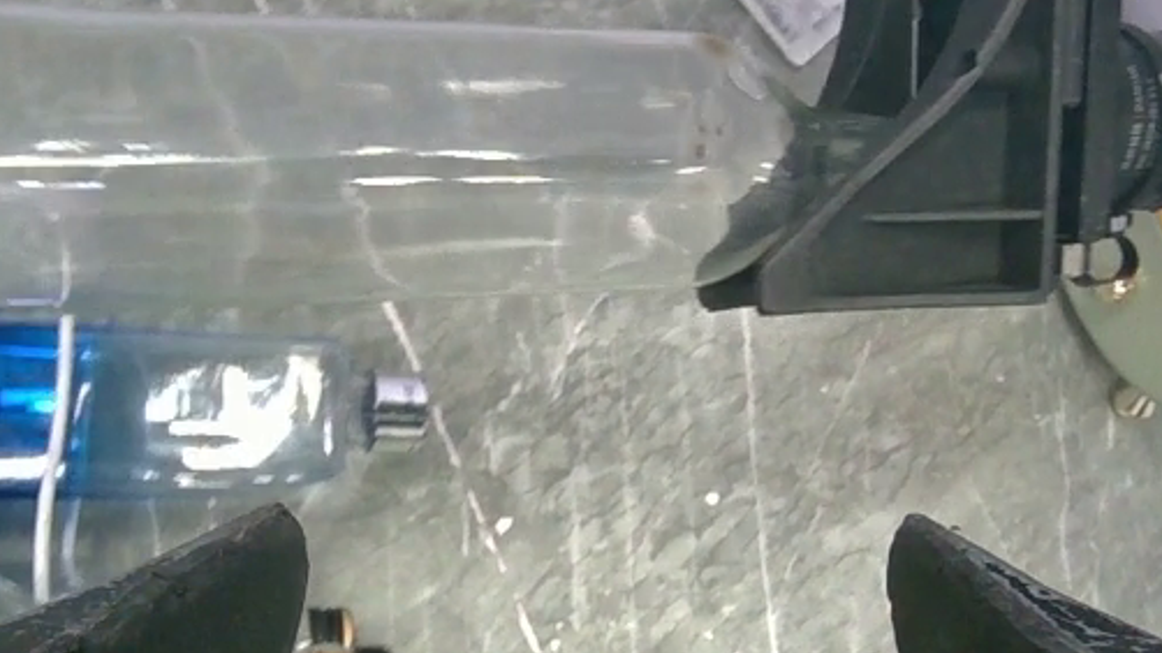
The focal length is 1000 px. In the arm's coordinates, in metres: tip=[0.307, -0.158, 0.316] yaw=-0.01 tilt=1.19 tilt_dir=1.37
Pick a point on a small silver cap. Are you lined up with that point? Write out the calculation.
Small silver cap: at (394, 399)
Going straight down, the gripper lands at: (311, 619)
Offset right in the picture ≈ 0.017 m
Offset up in the picture ≈ 0.083 m
Picture right, in the arm's axes = (cos(yaw), sin(yaw)) = (cos(-0.01), sin(-0.01)) = (1.000, -0.010)
Picture up, in the arm's axes = (-sin(yaw), cos(yaw)) = (0.010, 1.000)
Move = offset right × picture right + offset up × picture up = 0.017 × (1.000, -0.010) + 0.083 × (0.010, 1.000) = (0.018, 0.083) m
Goal = tip + move = (0.307, -0.158) + (0.018, 0.083) = (0.325, -0.075) m
Length of the move = √(0.018² + 0.083²) = 0.085 m
Lined up (within 0.02 m)? 0.085 ≥ 0.02, so no
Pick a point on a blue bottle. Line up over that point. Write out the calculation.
Blue bottle: at (209, 413)
Going straight down, the gripper lands at: (311, 619)
Offset right in the picture ≈ -0.051 m
Offset up in the picture ≈ 0.067 m
Picture right, in the arm's axes = (cos(yaw), sin(yaw)) = (cos(-0.01), sin(-0.01)) = (1.000, -0.010)
Picture up, in the arm's axes = (-sin(yaw), cos(yaw)) = (0.010, 1.000)
Move = offset right × picture right + offset up × picture up = -0.051 × (1.000, -0.010) + 0.067 × (0.010, 1.000) = (-0.050, 0.068) m
Goal = tip + move = (0.307, -0.158) + (-0.050, 0.068) = (0.257, -0.090) m
Length of the move = √((-0.050)² + 0.068²) = 0.084 m
Lined up before moving (within 0.02 m)? 0.084 ≥ 0.02, so no
